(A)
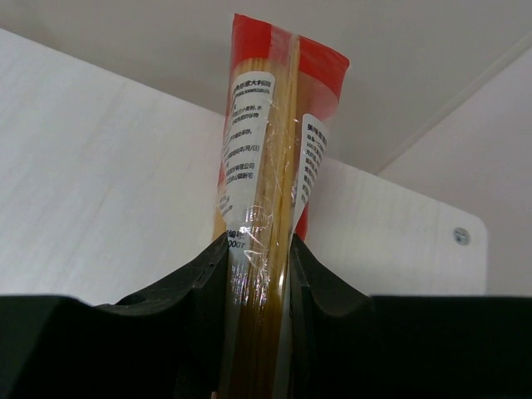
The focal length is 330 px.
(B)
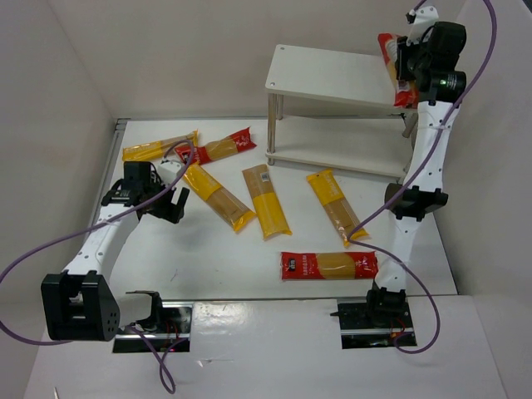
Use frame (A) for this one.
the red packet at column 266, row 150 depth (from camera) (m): 0.14
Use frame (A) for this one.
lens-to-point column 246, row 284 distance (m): 0.11
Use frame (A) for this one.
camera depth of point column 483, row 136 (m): 0.33
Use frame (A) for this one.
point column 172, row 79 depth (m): 0.39
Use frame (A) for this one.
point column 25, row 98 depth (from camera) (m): 0.19
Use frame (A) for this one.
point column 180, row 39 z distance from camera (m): 0.33
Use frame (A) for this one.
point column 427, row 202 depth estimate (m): 0.23
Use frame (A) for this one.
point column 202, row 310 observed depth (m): 0.08
